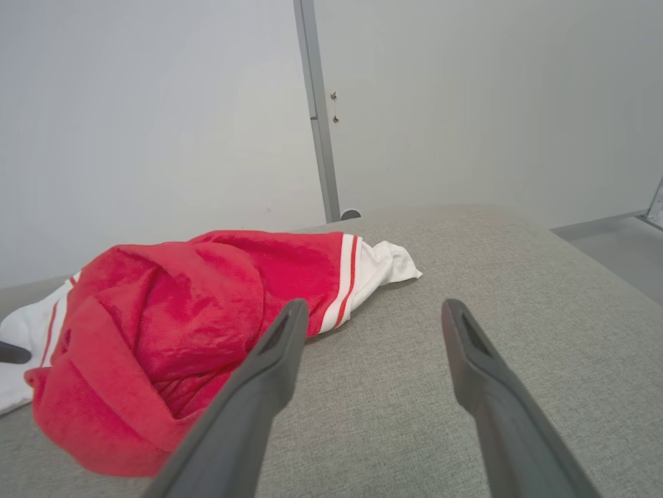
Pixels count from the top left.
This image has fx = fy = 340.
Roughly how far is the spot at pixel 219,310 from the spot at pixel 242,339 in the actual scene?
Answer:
2.3 cm
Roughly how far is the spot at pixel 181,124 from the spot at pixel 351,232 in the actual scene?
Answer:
31.2 cm
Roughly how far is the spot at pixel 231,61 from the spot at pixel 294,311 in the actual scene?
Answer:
50.2 cm
